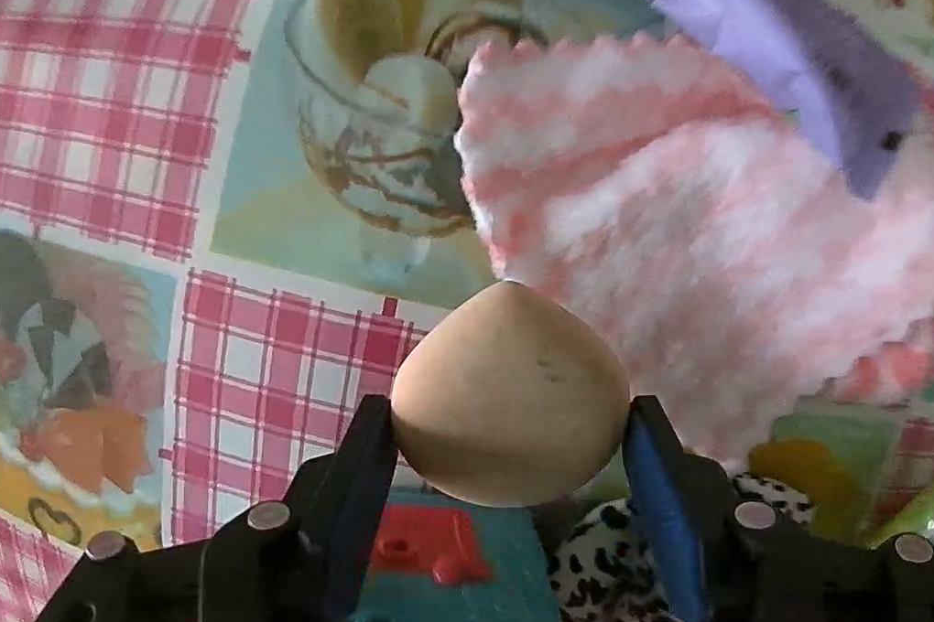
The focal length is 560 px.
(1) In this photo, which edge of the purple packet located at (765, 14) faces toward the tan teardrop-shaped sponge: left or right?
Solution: Left
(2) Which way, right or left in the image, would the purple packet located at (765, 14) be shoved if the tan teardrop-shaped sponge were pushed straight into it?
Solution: Right
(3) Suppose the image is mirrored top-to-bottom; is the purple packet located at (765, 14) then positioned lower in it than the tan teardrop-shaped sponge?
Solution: Yes
